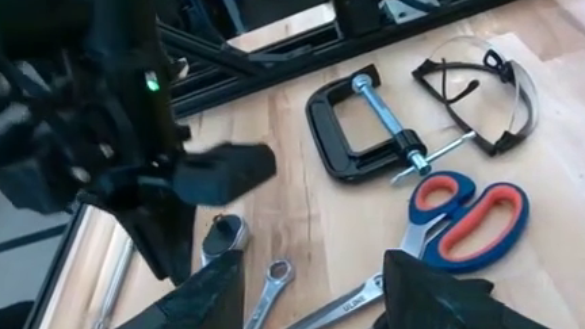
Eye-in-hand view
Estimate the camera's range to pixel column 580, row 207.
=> About 28.9 cm.
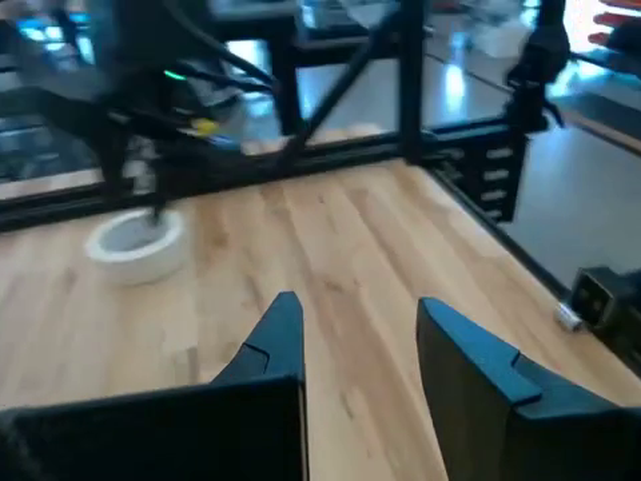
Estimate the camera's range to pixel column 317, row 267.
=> About 51.3 cm.
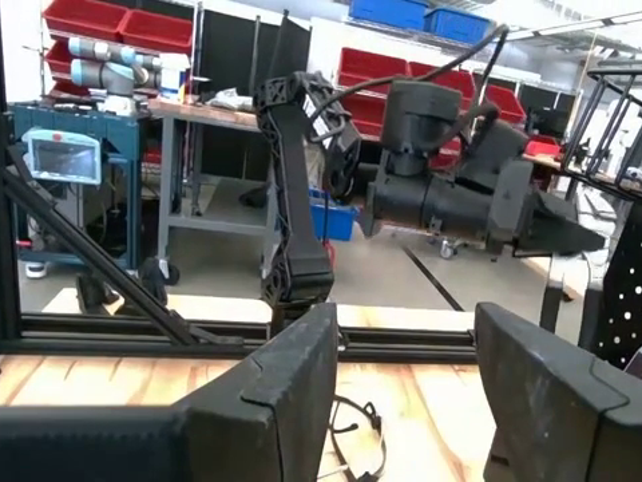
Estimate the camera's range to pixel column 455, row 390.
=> About 61.5 cm.
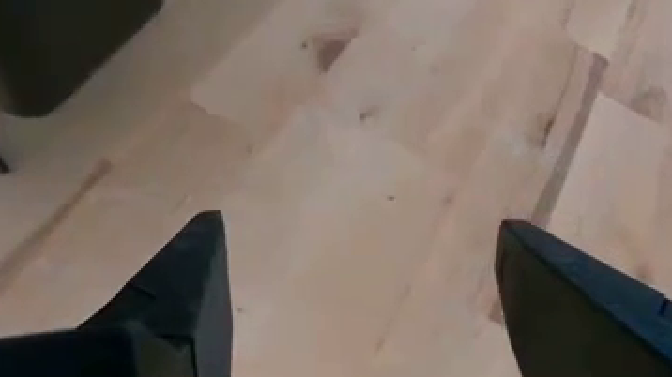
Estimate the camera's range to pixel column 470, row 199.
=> About 28.6 cm.
